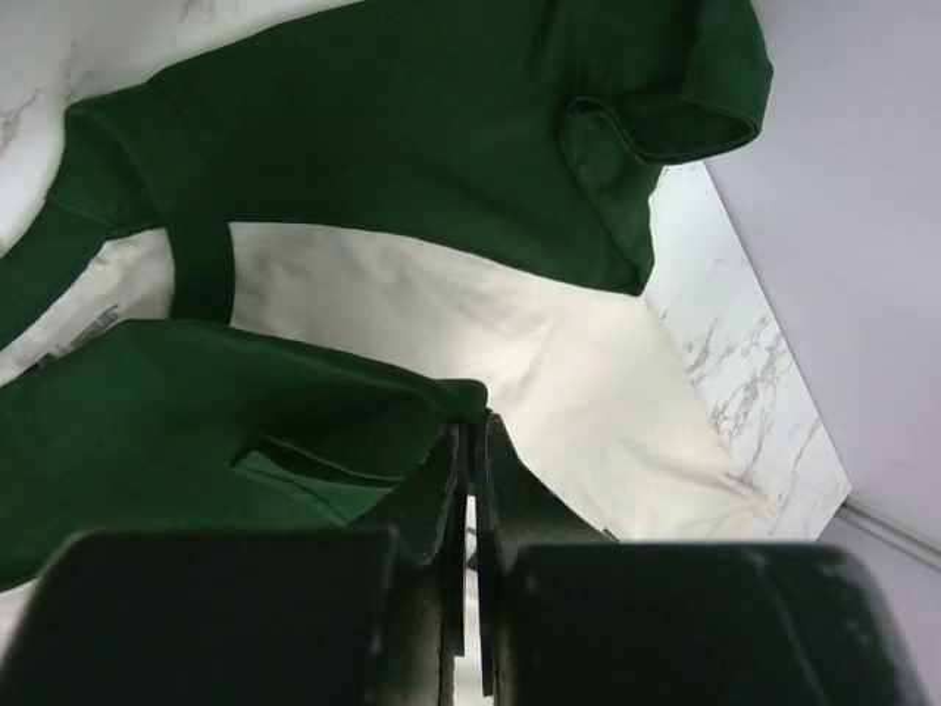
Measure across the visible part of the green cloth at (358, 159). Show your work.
True span ~ 31.3 cm
Opposite edges: (53, 185), (759, 125)
Apparent span = sqrt((759 - 53)**2 + (185 - 125)**2) = 709 px
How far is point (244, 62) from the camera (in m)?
0.24
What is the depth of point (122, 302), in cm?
24.5
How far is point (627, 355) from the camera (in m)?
0.43
